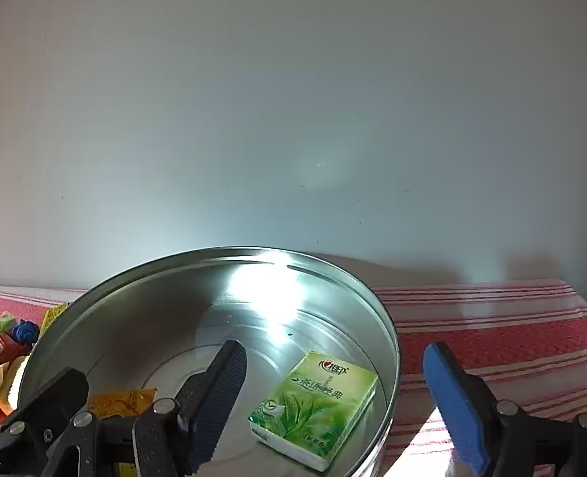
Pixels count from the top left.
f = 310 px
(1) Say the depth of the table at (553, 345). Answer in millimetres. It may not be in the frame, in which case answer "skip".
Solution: About 206 millimetres.
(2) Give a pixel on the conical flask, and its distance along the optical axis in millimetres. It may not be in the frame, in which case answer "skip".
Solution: skip
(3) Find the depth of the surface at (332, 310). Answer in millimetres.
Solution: About 243 millimetres.
